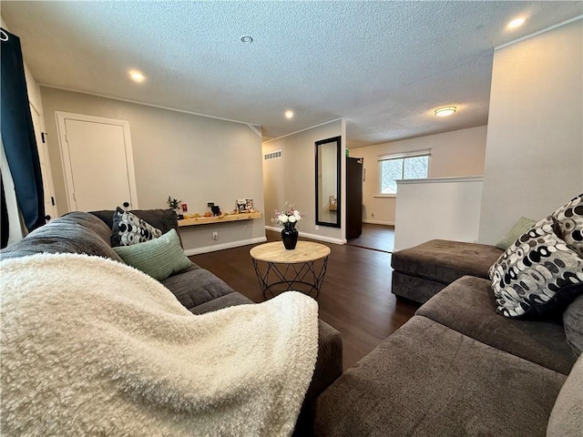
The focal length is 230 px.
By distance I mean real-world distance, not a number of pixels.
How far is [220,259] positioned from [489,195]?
3.63 metres

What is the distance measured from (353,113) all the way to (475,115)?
241 centimetres

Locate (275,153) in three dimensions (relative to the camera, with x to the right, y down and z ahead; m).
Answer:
(-0.41, -1.69, 5.96)

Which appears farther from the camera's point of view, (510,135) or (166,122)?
(166,122)

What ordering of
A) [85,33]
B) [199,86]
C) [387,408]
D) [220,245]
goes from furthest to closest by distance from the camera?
[220,245] → [199,86] → [85,33] → [387,408]

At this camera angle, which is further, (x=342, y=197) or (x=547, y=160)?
(x=342, y=197)

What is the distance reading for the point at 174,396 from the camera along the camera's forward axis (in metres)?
0.47

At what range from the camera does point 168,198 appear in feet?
12.4

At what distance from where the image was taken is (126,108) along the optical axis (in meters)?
3.34

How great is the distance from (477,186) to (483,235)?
815mm

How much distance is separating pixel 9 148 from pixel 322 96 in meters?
3.22

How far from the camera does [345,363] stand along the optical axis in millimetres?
1487

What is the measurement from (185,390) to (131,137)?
393 centimetres

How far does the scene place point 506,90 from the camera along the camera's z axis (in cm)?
225

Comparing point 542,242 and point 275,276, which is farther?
point 275,276

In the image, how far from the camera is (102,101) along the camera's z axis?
10.4ft

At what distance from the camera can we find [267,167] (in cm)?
623

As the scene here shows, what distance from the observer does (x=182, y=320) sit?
0.67m

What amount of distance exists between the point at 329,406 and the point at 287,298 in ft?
1.18

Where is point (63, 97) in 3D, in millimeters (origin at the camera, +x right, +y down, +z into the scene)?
(-2909, -1538, 2934)

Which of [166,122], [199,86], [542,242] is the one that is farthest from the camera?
[166,122]

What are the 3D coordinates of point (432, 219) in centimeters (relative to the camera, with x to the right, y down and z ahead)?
(209, 2, 342)

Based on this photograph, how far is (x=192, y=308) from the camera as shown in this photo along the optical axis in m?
1.32
